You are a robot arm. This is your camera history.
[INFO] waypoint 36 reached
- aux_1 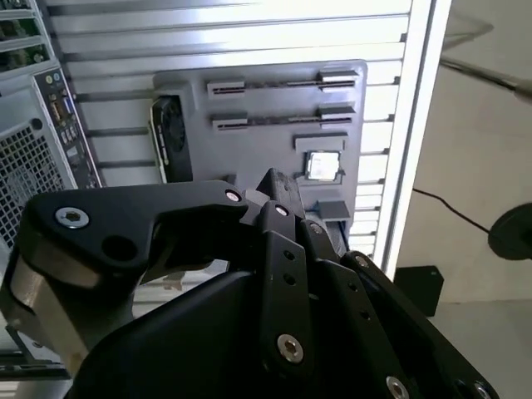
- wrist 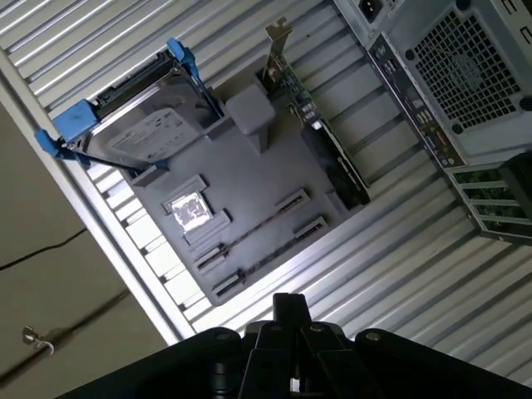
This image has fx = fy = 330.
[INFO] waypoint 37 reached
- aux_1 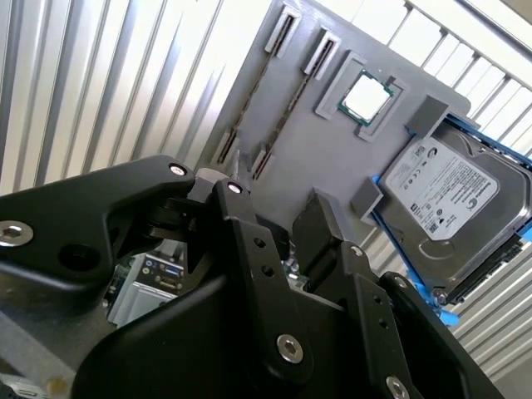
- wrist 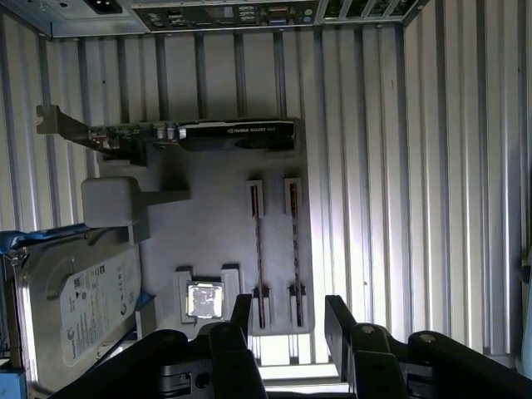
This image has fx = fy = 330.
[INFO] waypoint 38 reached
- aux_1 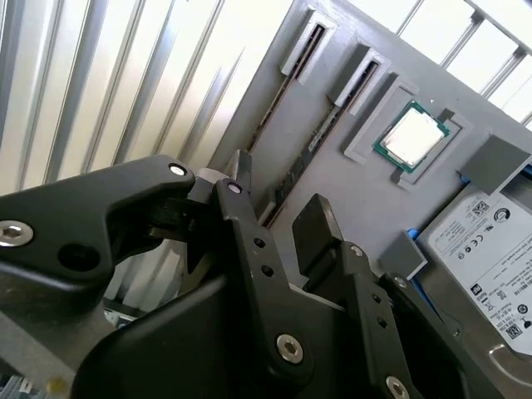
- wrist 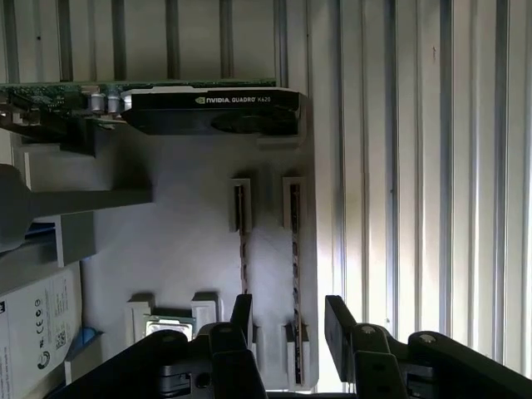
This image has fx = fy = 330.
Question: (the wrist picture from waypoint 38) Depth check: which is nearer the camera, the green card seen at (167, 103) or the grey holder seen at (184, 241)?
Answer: green card

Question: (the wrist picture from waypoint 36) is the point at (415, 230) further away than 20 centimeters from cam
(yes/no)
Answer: Yes

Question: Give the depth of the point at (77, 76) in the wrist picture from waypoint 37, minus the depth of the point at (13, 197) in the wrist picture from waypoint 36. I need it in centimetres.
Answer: -86

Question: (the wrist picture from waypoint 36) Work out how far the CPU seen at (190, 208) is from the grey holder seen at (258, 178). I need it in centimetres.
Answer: 8

